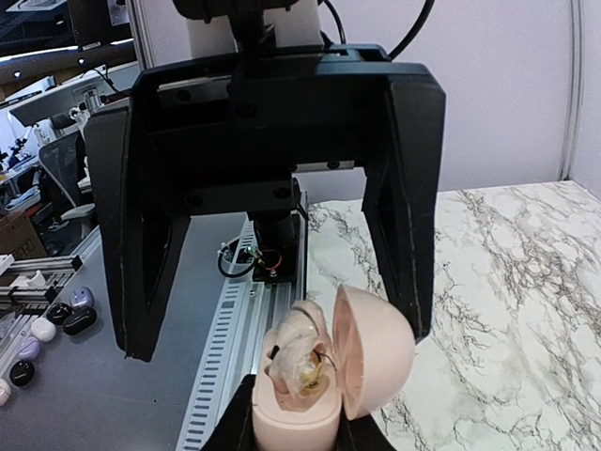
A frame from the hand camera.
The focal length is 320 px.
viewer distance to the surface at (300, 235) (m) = 0.600
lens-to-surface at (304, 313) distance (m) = 0.089
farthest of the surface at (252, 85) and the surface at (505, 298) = surface at (505, 298)
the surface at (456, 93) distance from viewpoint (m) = 0.619
